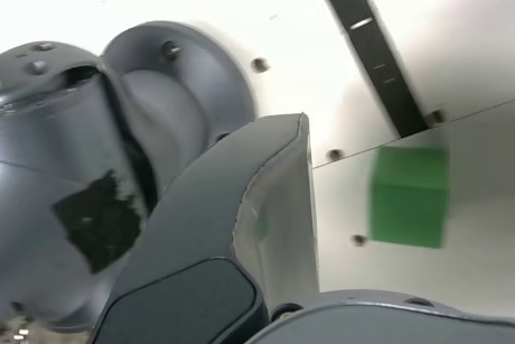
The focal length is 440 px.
Starting at the middle of the photo, does the path to the green cube at <410, 177> head away from or towards the left border? Return JSON.
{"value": "away from"}
Which way should the gripper drift, right or left, to steer clear of the green cube at <410, 177>? Return JSON.
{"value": "left"}
